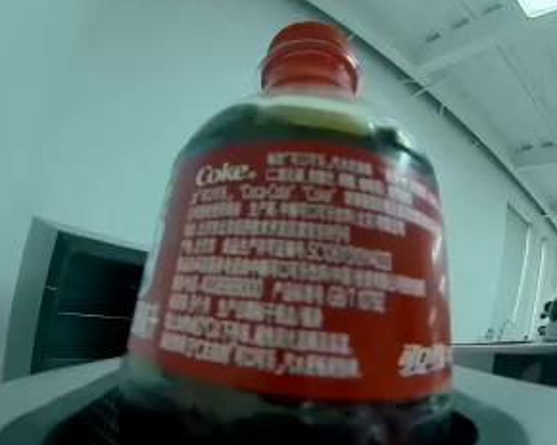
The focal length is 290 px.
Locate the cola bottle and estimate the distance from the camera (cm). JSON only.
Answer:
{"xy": [296, 277], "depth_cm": 7.2}

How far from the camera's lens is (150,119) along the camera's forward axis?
4.059 ft

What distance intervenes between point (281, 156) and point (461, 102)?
9.384ft

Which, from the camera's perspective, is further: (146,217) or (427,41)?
(427,41)

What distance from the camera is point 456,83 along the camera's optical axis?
6.888ft

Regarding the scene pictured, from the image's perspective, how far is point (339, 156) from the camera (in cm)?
8.3

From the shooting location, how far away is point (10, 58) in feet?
1.857

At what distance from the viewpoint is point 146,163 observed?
1.236 m

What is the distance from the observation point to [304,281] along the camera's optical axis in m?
0.072

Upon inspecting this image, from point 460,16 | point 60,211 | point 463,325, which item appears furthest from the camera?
point 463,325

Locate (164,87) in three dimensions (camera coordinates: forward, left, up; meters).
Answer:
(1.260, 0.552, 0.660)

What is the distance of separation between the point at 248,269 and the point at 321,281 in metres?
0.019

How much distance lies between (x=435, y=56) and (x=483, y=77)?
58.2 centimetres

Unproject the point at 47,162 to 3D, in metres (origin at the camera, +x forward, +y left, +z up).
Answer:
(1.006, 0.983, 0.252)

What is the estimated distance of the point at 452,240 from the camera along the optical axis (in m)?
2.295

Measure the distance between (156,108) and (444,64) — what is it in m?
1.928

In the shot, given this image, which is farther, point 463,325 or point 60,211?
point 463,325

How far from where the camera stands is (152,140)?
124.4 centimetres
